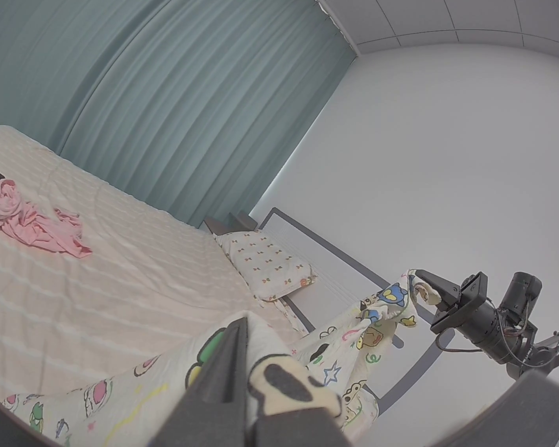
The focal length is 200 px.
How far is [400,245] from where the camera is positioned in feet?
3.242

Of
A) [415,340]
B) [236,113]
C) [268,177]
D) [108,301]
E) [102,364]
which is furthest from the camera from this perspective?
[268,177]

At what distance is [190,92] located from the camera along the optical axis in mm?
1249

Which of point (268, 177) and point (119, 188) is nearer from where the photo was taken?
point (119, 188)

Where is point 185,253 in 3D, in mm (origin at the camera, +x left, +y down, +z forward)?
(459, 151, 927)

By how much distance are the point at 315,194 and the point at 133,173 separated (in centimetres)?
138.1

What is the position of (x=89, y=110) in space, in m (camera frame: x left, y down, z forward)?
(1.270, -0.783, 0.896)

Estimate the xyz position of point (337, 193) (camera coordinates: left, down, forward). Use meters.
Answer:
(-0.406, -0.204, 1.400)

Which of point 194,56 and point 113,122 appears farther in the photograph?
point 194,56

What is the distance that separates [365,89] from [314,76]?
0.510m

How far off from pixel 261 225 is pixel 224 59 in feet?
4.614

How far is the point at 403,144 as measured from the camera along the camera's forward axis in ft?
3.928

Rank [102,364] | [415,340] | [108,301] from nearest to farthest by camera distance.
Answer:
[102,364] → [108,301] → [415,340]

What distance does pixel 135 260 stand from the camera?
1.954ft

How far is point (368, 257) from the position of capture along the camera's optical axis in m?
1.072

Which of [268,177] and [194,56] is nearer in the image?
[194,56]

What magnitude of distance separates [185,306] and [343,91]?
2.235 meters

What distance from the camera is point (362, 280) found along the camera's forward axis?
1.025m

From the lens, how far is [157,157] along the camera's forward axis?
130.5cm

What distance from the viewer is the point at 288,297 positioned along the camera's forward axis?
125.5 cm

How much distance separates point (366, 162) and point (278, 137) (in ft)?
2.797

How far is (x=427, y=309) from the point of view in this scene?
2.537 feet

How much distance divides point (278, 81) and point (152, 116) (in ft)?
3.654
